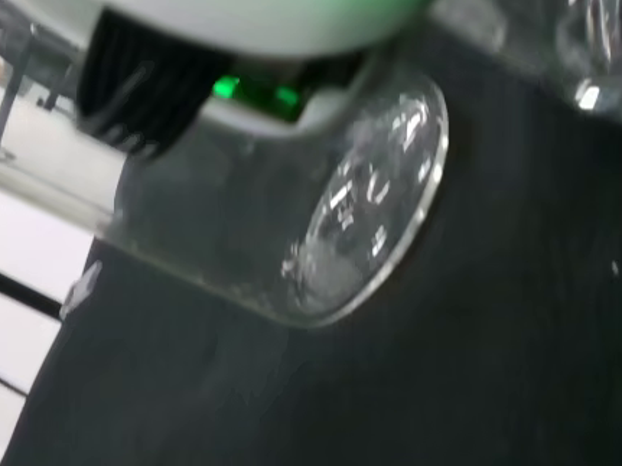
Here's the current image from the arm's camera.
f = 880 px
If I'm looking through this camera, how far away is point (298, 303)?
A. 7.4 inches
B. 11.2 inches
A. 7.4 inches
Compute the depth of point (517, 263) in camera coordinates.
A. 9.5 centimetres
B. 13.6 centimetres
B. 13.6 centimetres
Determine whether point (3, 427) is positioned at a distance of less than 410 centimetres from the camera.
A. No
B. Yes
B. Yes
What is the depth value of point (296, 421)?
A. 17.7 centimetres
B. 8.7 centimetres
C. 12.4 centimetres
A. 17.7 centimetres
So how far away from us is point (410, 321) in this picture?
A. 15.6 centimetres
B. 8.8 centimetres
A. 15.6 centimetres
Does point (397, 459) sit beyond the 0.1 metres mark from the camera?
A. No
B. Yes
B. Yes
